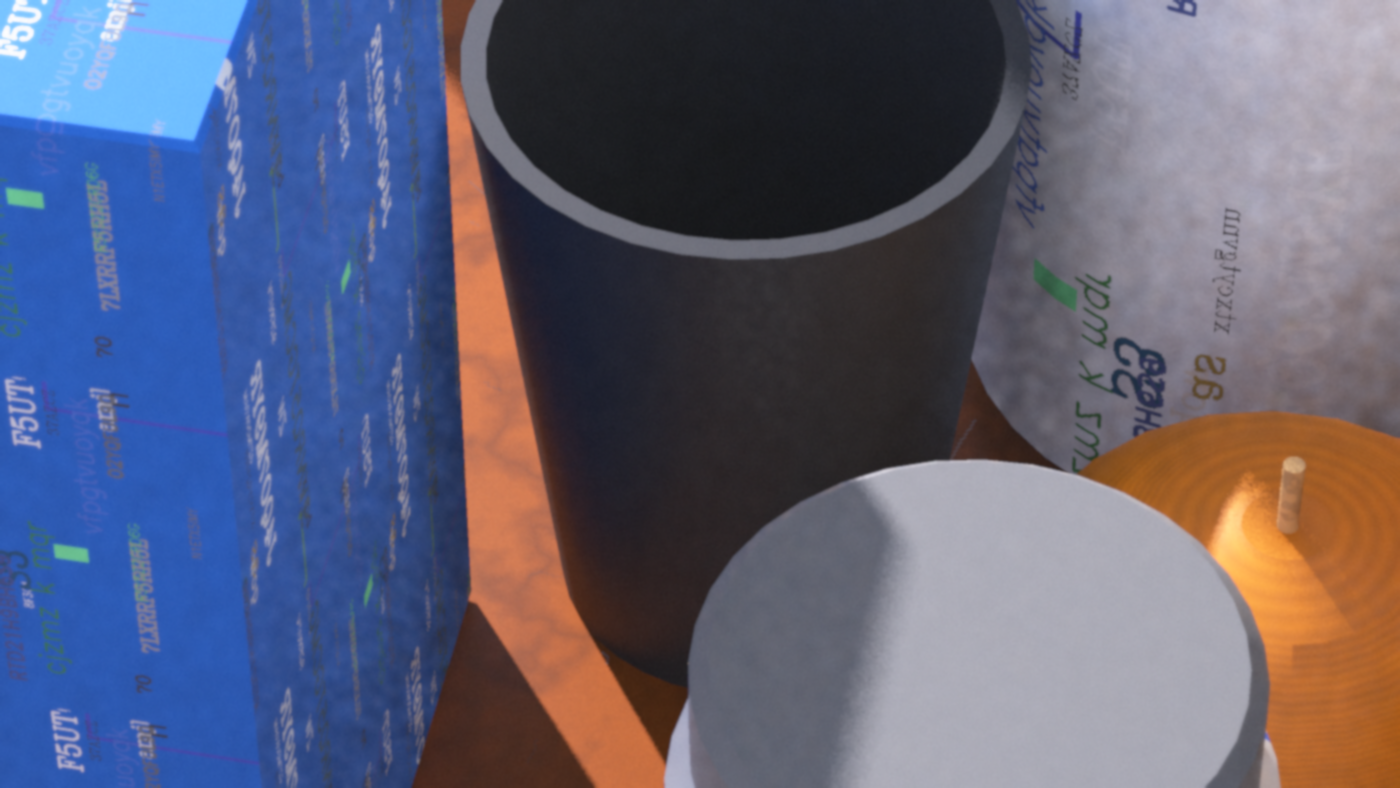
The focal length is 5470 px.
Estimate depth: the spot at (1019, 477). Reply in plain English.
About 55.9 cm.
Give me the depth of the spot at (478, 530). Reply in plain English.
71.6 cm from the camera.
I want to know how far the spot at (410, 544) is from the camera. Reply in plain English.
About 66.1 cm.
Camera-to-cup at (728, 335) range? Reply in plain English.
About 63.6 cm from the camera.
